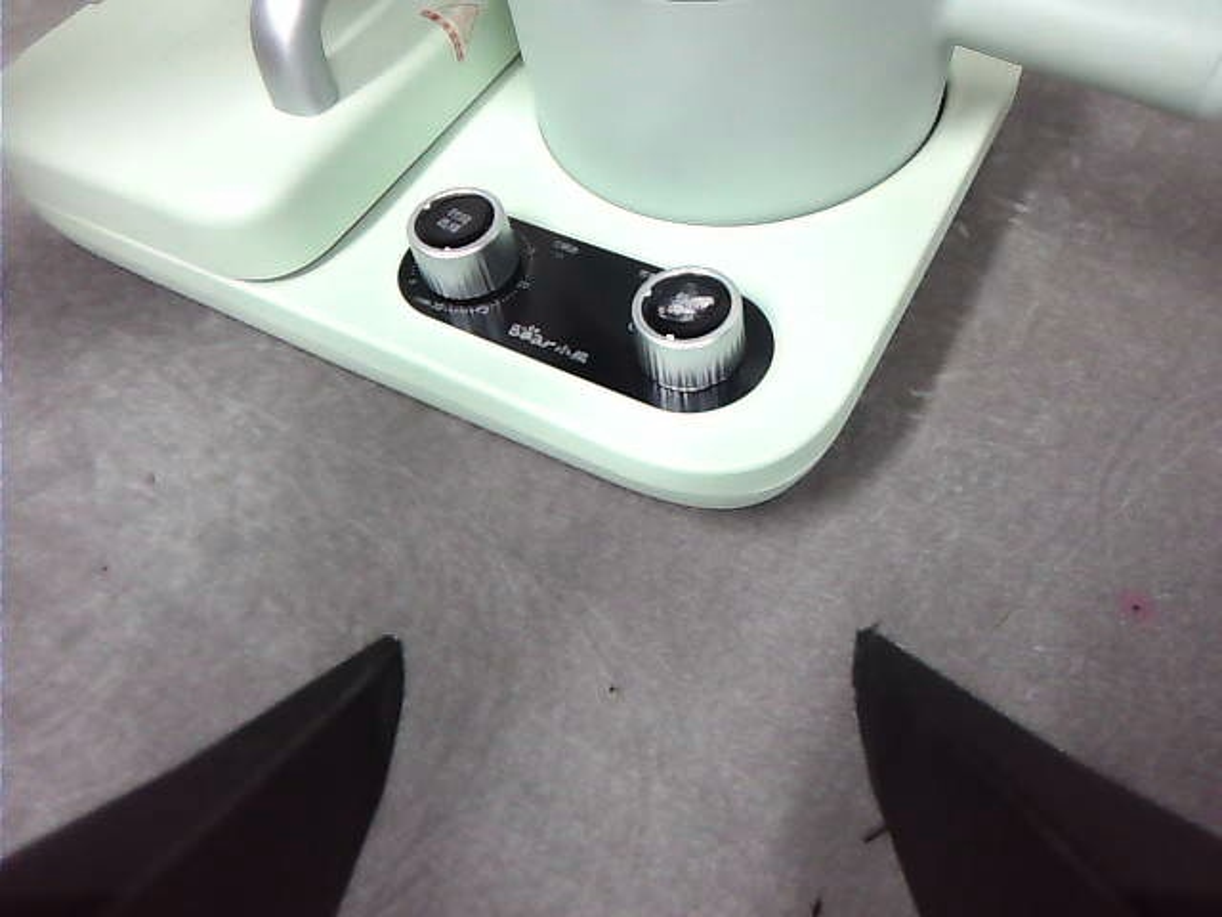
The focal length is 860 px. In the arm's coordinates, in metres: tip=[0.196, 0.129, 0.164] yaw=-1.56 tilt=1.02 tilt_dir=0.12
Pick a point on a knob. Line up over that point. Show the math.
Knob: pixel (461, 234)
Spot straight below the gripper: (716, 875)
Gap right in the picture ≈ -0.065 m
Gap up in the picture ≈ 0.176 m
Picture right, in the arm's axes = (cos(yaw), sin(yaw)) = (cos(-1.56), sin(-1.56)) = (0.011, -1.000)
Picture up, in the arm's axes = (-sin(yaw), cos(yaw)) = (1.000, 0.011)
Move = gap right · picture right + gap up · picture up = -0.065 · (0.011, -1.000) + 0.176 · (1.000, 0.011) = (0.175, 0.067) m
New position = tip + move = (0.196, 0.129) + (0.175, 0.067) = (0.371, 0.196) m
Distance to move = √(0.175² + 0.067²) = 0.187 m
Lined up before the move (within 0.02 m)? 0.187 ≥ 0.02, so no
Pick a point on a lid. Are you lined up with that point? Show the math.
Lid: pixel (146, 132)
Spot straight below the gripper: (716, 875)
Gap right in the picture ≈ -0.180 m
Gap up in the picture ≈ 0.225 m
Picture right, in the arm's axes = (cos(yaw), sin(yaw)) = (cos(-1.56), sin(-1.56)) = (0.011, -1.000)
Picture up, in the arm's axes = (-sin(yaw), cos(yaw)) = (1.000, 0.011)
Move = gap right · picture right + gap up · picture up = -0.180 · (0.011, -1.000) + 0.225 · (1.000, 0.011) = (0.223, 0.182) m
New position = tip + move = (0.196, 0.129) + (0.223, 0.182) = (0.419, 0.311) m
Distance to move = √(0.223² + 0.182²) = 0.288 m
Lined up (within 0.02 m)? 0.288 ≥ 0.02, so no
